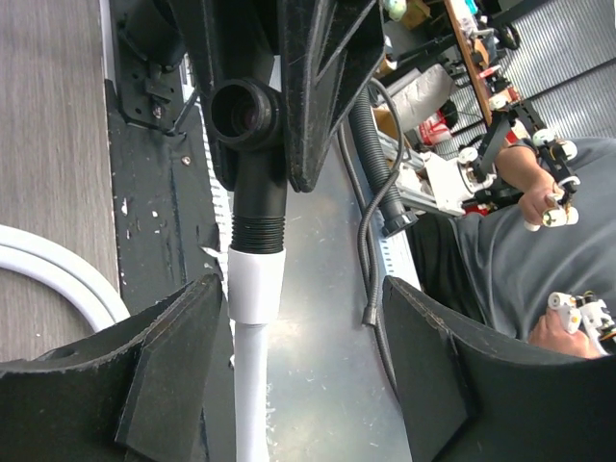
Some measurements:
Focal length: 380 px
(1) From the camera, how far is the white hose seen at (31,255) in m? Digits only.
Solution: 0.259
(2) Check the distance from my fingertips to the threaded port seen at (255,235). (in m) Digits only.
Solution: 0.027
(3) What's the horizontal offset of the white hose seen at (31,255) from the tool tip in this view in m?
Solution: left 0.188
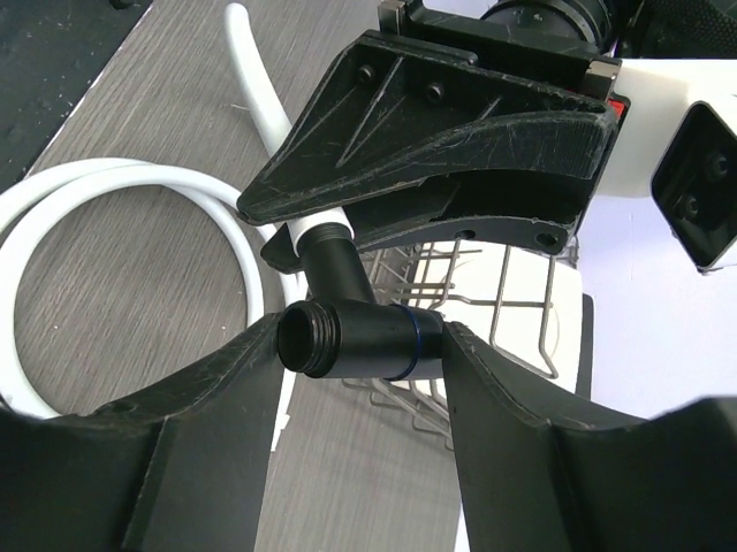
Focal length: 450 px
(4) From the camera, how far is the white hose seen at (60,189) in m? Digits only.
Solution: 0.272
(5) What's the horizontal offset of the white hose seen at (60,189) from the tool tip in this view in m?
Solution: left 0.186
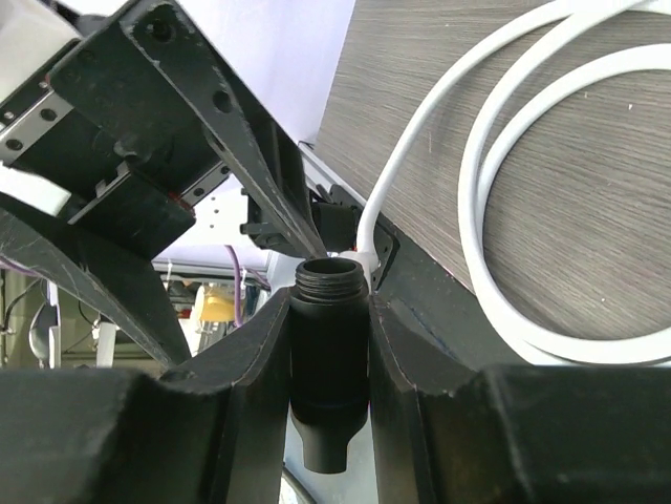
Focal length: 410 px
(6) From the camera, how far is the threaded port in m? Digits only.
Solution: 0.114
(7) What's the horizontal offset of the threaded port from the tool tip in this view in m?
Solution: right 0.002
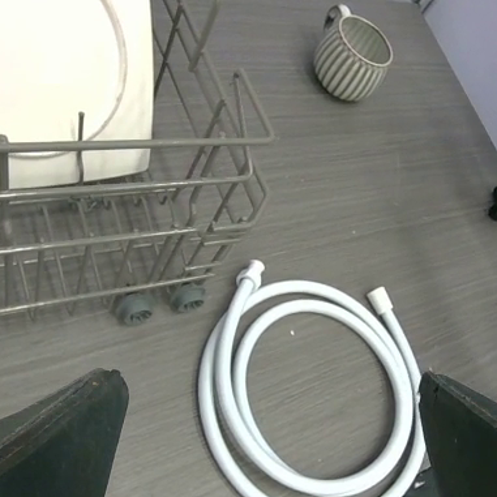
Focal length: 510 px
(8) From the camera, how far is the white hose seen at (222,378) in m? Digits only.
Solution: 0.469
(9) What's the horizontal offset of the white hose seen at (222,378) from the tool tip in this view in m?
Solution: left 0.050
